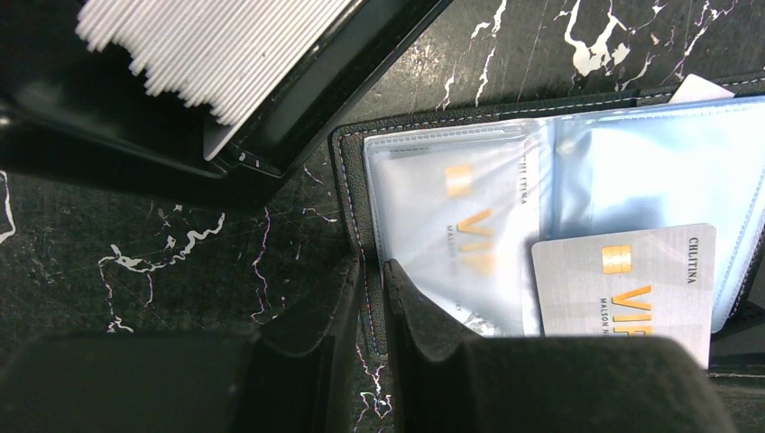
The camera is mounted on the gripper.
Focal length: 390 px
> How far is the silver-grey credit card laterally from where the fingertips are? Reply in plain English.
The sideways correction needed to align the end effector with the silver-grey credit card is 9.3 cm right.
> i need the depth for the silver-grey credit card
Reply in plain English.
The camera's distance to the silver-grey credit card comes out to 14.2 cm.
